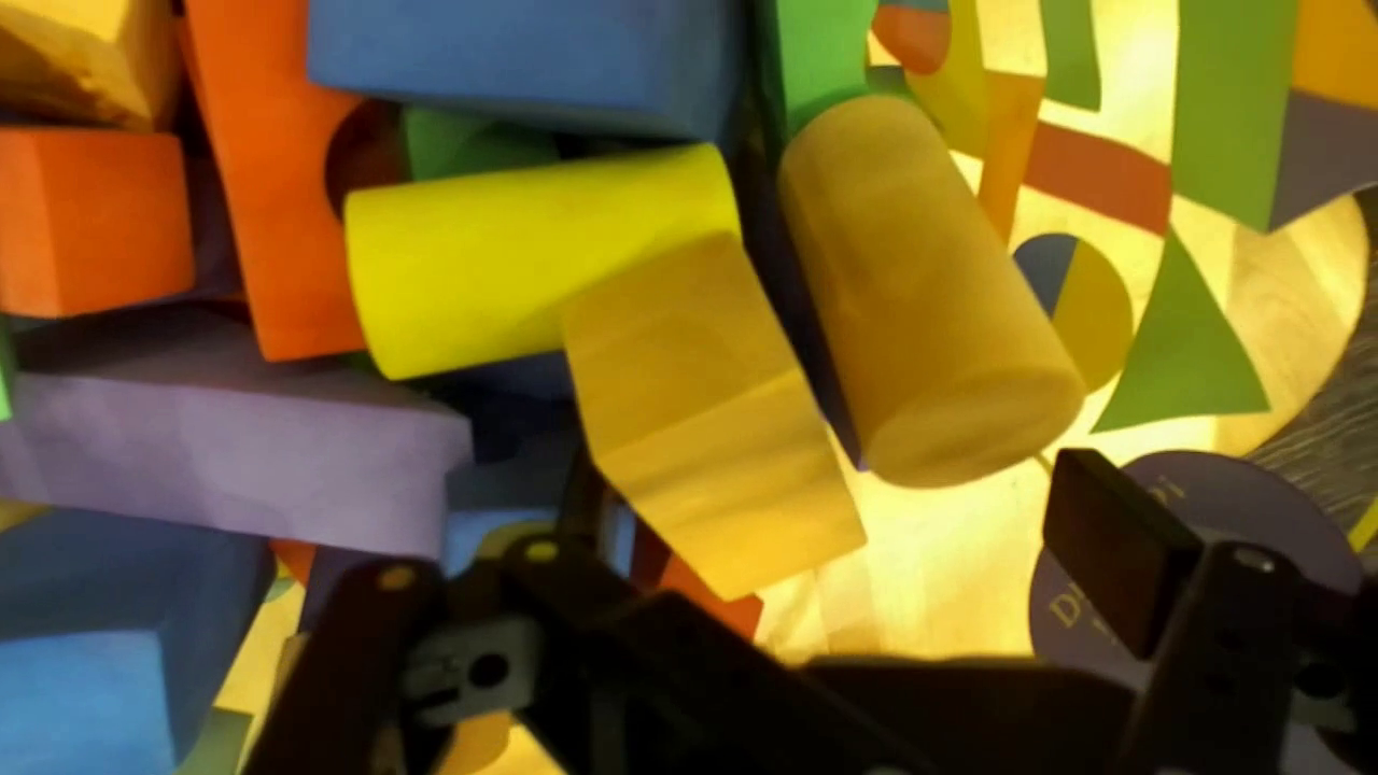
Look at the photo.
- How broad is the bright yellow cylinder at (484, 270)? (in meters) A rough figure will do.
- about 0.04 meters
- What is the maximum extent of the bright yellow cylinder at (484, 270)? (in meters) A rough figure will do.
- about 0.07 meters
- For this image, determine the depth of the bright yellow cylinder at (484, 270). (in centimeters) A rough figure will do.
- about 15 centimeters
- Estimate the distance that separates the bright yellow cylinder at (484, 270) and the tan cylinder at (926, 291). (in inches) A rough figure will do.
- about 3 inches
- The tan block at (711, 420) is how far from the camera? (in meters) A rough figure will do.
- about 0.13 meters
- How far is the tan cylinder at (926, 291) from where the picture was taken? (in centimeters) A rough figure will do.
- about 14 centimeters
